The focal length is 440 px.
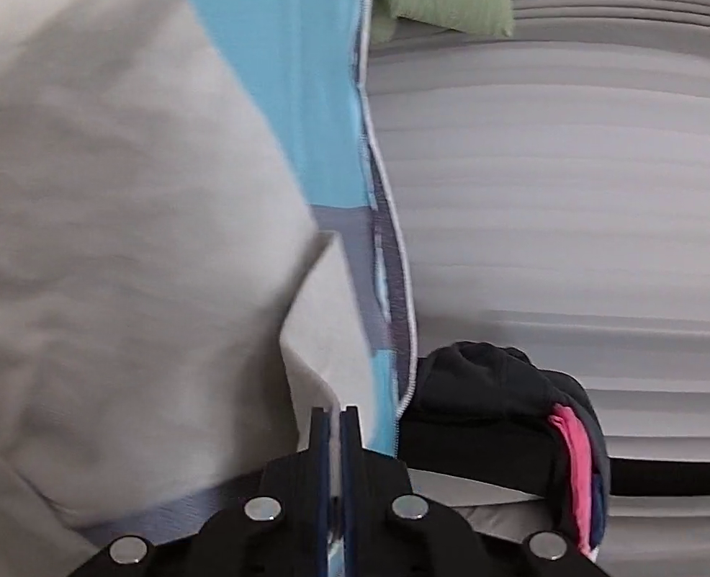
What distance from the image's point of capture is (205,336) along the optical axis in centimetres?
14.5

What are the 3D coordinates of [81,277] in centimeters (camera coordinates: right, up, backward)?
(-7.0, 0.4, -9.8)

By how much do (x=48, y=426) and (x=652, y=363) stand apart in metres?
1.18

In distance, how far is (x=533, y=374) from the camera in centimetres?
65.5

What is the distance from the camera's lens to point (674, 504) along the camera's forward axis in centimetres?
92.2

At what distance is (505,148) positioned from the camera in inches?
37.90

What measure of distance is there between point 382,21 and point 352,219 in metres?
0.63

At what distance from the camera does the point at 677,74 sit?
74.9cm

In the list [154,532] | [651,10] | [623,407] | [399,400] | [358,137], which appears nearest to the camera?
[154,532]

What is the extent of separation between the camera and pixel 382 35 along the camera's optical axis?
0.86m

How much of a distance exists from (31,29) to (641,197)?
3.599ft

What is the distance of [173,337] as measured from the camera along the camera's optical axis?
0.430ft

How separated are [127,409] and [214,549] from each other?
61mm

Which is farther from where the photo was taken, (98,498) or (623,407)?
(623,407)

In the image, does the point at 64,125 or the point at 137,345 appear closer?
the point at 64,125

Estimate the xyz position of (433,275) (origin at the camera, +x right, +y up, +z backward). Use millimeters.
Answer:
(192, 33, -1080)

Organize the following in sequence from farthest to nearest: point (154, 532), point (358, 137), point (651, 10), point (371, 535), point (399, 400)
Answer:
point (651, 10)
point (399, 400)
point (358, 137)
point (154, 532)
point (371, 535)

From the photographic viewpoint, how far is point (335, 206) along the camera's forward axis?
1.183 feet

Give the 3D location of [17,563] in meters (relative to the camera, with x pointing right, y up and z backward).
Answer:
(-0.079, -0.063, -0.066)

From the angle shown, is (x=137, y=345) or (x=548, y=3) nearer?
(x=137, y=345)

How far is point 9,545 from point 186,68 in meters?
0.15

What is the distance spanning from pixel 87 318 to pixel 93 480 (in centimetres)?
4.4

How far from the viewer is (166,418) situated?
126 mm
